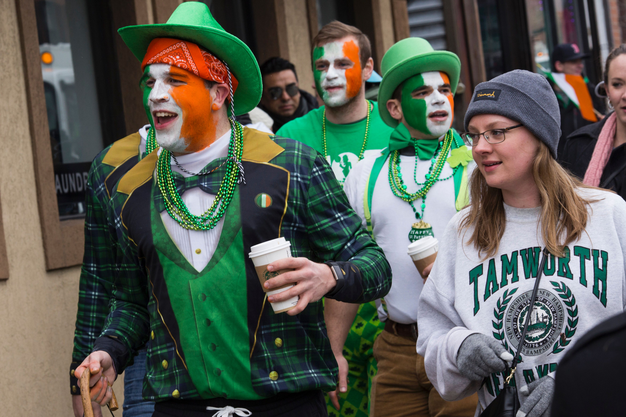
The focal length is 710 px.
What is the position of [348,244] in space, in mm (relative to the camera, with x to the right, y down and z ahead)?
(124, 124, 2484)

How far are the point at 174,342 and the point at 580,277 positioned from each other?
1.33 m

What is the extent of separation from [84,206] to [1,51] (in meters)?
1.18

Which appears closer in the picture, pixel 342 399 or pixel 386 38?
pixel 342 399

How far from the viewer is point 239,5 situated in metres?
6.85

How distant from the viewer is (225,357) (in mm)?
2330

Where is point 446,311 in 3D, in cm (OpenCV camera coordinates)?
(46, 35, 244)

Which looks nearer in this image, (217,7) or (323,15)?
(217,7)

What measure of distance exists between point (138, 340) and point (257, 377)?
1.80ft

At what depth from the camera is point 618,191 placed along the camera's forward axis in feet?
12.2

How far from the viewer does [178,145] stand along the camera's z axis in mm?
2506

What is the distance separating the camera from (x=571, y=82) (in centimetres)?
882

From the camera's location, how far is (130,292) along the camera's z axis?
260 cm

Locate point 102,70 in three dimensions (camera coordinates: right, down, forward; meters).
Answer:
(-1.58, -1.03, 5.30)

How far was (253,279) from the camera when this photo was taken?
234 centimetres

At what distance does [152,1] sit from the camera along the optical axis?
5.32m

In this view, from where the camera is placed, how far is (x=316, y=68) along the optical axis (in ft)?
15.9

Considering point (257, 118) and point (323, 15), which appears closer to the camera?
point (257, 118)

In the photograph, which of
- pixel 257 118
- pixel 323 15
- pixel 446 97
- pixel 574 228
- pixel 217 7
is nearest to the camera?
pixel 574 228

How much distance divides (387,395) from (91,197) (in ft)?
5.72

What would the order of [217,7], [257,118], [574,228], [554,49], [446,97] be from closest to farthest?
[574,228] < [446,97] < [257,118] < [217,7] < [554,49]

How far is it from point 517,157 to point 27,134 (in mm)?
2999

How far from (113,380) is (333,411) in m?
1.94
